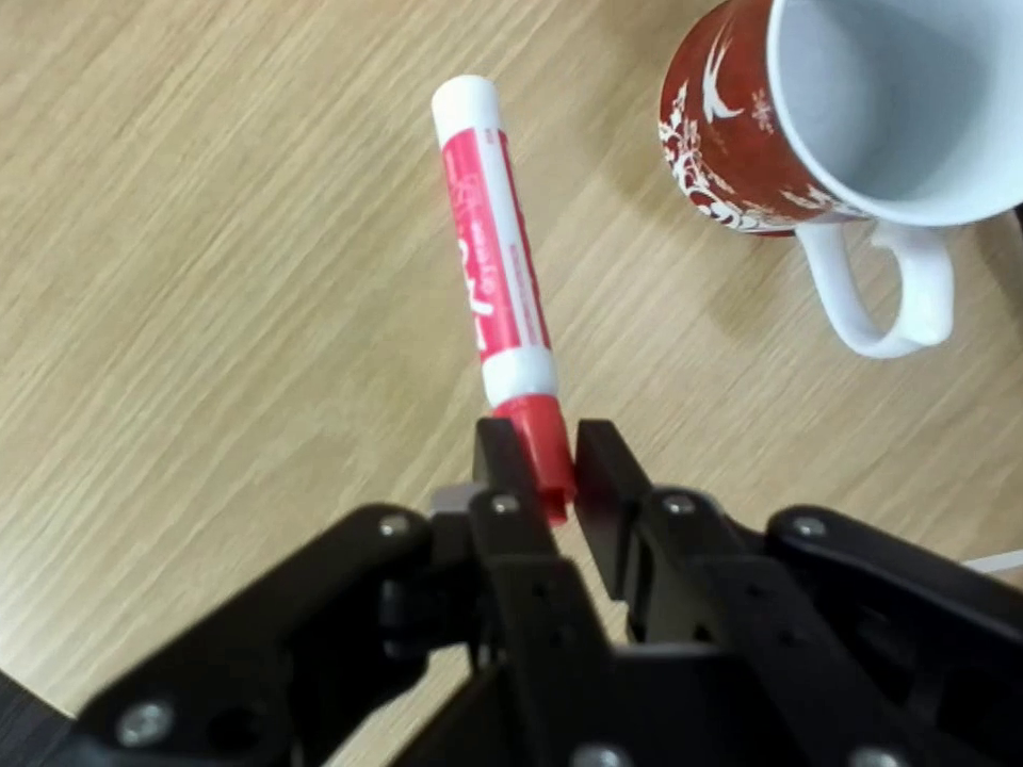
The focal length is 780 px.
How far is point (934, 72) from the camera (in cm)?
26.1
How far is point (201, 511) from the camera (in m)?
0.319
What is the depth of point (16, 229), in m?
0.307
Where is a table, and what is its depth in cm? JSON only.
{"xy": [87, 321], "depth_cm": 31.1}
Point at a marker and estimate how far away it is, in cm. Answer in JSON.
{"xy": [494, 245], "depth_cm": 18.5}
